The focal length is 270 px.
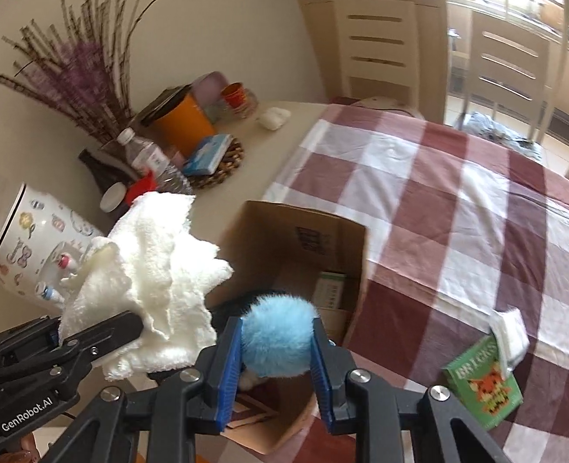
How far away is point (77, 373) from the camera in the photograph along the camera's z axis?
8.9 cm

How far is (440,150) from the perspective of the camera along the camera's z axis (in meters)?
0.44

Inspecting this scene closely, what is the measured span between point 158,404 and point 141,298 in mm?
103

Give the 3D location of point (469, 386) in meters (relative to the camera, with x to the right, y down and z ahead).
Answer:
(0.222, 0.176, 0.220)

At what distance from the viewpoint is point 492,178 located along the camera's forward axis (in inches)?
15.06

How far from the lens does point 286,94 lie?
1.02m

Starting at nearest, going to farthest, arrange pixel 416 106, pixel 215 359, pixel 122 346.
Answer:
pixel 215 359 → pixel 122 346 → pixel 416 106

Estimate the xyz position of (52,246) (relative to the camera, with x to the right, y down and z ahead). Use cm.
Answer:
(-37.8, 1.4, 31.5)

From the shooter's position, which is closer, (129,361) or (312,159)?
(129,361)

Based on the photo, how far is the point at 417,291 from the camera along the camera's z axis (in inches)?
13.27

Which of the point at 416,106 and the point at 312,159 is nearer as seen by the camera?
the point at 312,159

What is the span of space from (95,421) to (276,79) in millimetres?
1112

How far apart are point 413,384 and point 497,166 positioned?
1.404 feet

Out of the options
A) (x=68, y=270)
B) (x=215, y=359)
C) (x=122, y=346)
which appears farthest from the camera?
(x=68, y=270)

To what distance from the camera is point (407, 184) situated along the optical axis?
16.87 inches

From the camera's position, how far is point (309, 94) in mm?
1142

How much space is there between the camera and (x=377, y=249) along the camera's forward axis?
1.268ft

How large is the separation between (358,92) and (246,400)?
3.986 ft

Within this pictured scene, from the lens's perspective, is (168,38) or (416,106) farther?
(416,106)

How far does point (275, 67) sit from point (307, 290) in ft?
2.96

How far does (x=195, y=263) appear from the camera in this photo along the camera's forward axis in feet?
0.57

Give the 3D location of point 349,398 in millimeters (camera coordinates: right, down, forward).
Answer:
(20, 49, 67)

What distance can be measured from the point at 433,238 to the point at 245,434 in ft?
1.20
